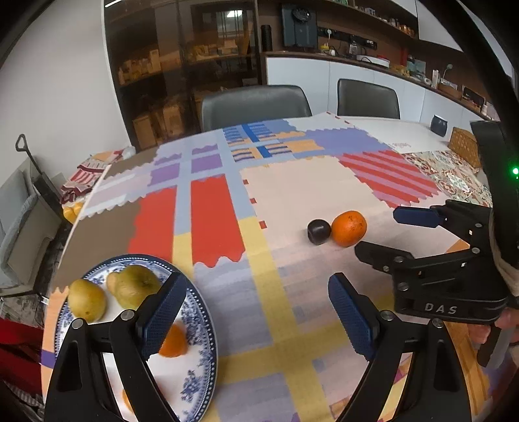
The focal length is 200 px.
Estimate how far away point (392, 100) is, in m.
0.68
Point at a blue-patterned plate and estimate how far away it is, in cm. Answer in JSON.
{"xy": [186, 380], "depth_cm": 11.6}
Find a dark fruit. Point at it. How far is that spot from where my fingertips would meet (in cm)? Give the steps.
Where the fingertips would meet: pixel (256, 272), depth: about 13.1 cm
Dark fruit: pixel (319, 230), depth: about 20.4 cm
Forward = object depth - fingertip depth = 20.4 - 13.1 = 7.3 cm
Right of the fingertips: about 6.6 cm
Down from the fingertips: about -2.4 cm
Total distance = sqrt(forward^2 + right^2 + down^2) = sqrt(7.3^2 + 6.6^2 + (-2.4)^2) = 10.1 cm
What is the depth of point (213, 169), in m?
0.35
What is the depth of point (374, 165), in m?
0.34
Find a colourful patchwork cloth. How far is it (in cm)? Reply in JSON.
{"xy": [224, 204], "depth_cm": 27.9}
